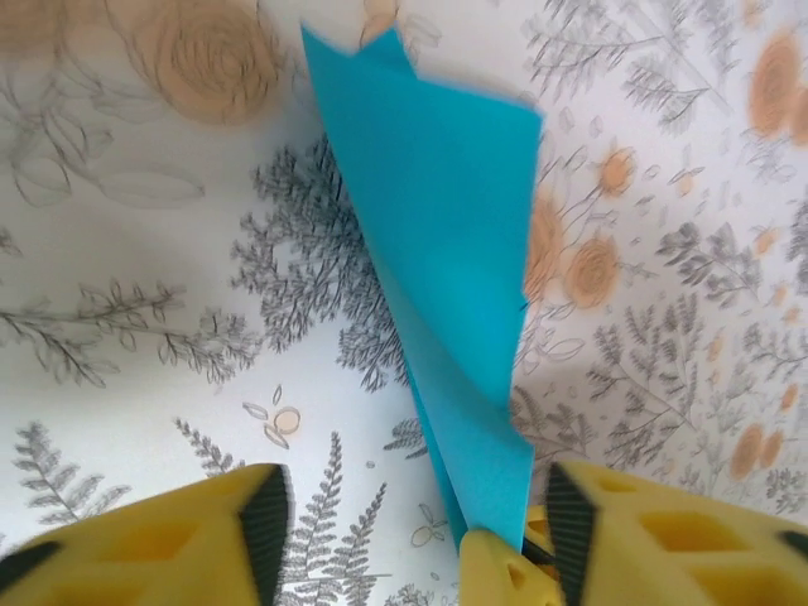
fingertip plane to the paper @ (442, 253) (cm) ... 6
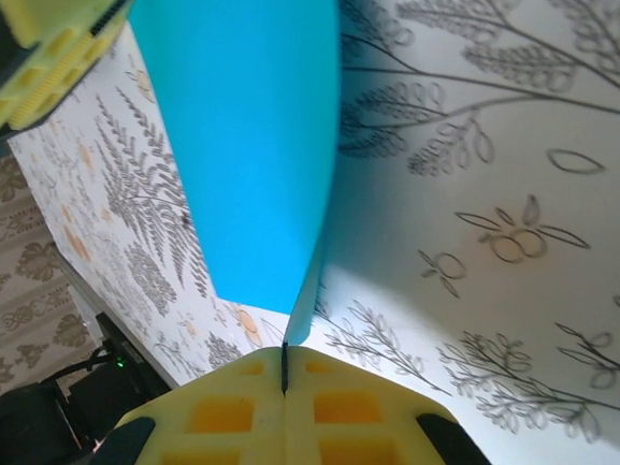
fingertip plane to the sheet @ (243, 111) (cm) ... 3
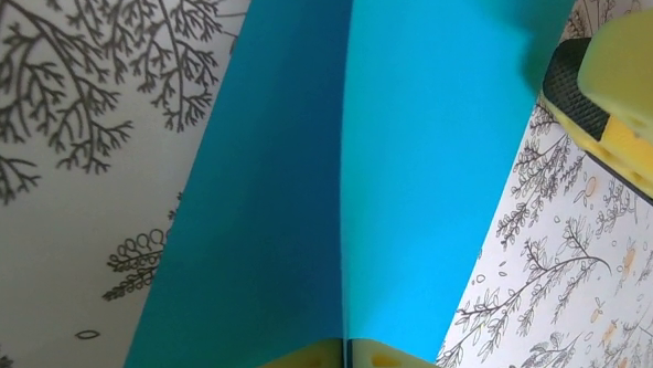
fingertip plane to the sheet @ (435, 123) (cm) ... 4
